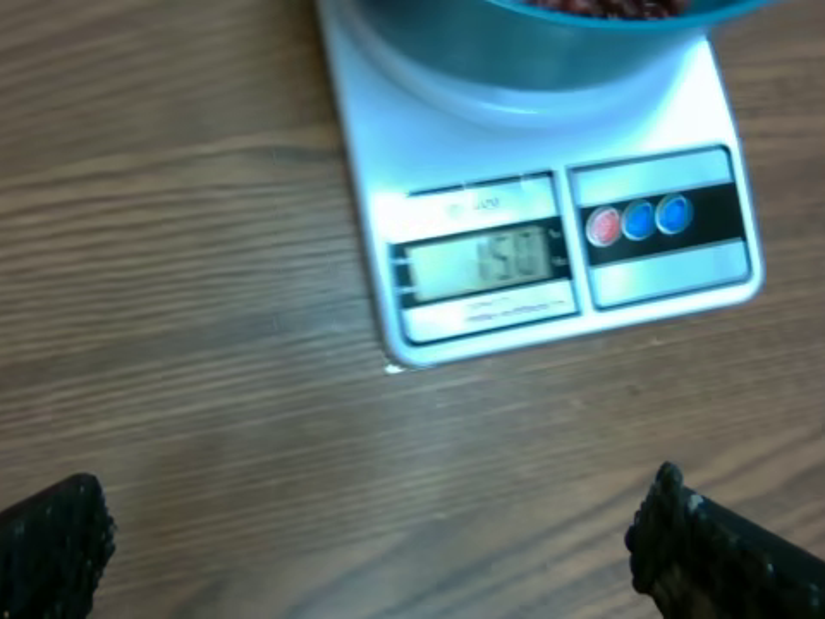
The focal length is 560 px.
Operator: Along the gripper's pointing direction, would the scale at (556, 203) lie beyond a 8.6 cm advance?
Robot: yes
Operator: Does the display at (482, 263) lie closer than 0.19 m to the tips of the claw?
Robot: yes
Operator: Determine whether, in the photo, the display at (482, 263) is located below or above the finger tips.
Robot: above
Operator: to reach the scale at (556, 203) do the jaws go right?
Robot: yes
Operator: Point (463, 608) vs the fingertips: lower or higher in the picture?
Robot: lower
